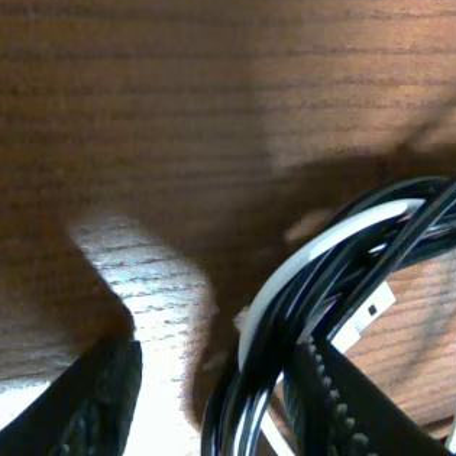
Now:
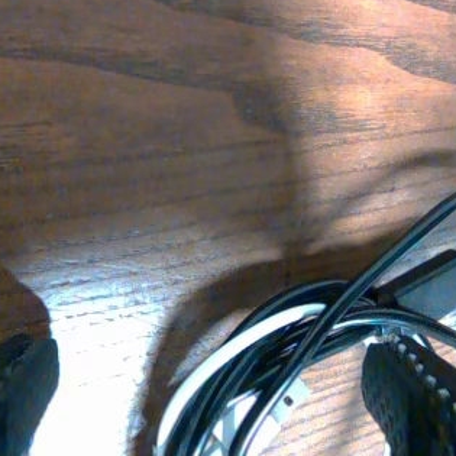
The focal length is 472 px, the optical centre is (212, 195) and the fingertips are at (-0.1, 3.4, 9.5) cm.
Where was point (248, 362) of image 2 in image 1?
[346, 256]
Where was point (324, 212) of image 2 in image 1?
[435, 95]
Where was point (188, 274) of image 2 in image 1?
[278, 147]
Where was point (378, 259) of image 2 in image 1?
out of view
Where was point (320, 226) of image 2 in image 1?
[428, 111]
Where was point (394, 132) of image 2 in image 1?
out of view
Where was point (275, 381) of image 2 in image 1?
[359, 284]
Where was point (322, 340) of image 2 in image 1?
[415, 243]
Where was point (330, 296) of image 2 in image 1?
[432, 193]
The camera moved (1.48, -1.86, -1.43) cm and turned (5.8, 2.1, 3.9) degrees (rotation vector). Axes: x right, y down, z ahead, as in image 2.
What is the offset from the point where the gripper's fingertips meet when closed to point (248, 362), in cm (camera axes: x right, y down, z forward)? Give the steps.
In image 1: (346, 256)
Lens distortion: small
Corrected for the turn = (346, 256) rotated by (-5.8, -2.1, -3.9) degrees = (335, 296)
Disparity in x = 335 - 248 = 87 px
Pixels from centre = 335 - 212 = 123 px
Depth = (focal length * move right - pixels from centre * move ahead) / disparity = (472 * 1.48 - 123 * (-1.43)) / 87 = (698.56 - (-175.89)) / 87 = 874.45 / 87 = 10.1 cm
Right of the camera = (x - centre x) * depth / focal length = (248 - 212) * 10.1 / 472 = 0.8 cm
Down from the camera = (y - centre y) * depth / focal length = (362 - 195) * 10.1 / 472 = 3.6 cm
From the fingertips = (right, down, depth) - fingertips = (0.8, 3.6, 10.1) - (-0.1, 3.4, 9.5) = (0.9, 0.2, 0.6) cm
Between the fingers? yes
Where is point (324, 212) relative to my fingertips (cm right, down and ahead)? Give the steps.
In image 1: (435, 95)
Lens distortion: small
Corrected for the turn = (435, 95) rotated by (-5.8, -2.1, -3.9) degrees = (405, 131)
Disparity in x = 405 - 324 = 81 px
Pixels from centre = 405 - 212 = 193 px
Depth = (focal length * move right - pixels from centre * move ahead) / disparity = (472 * 1.48 - 193 * (-1.43)) / 81 = (698.56 - (-275.99)) / 81 = 974.55 / 81 = 12.0 cm
Right of the camera = (x - centre x) * depth / focal length = (324 - 212) * 12.0 / 472 = 2.8 cm
Down from the camera = (y - centre y) * depth / focal length = (212 - 195) * 12.0 / 472 = 0.4 cm
From the fingertips = (right, down, depth) - fingertips = (2.8, 0.4, 12.0) - (-0.1, 3.4, 9.5) = (2.9, -3.0, 2.5) cm
Between the fingers? no
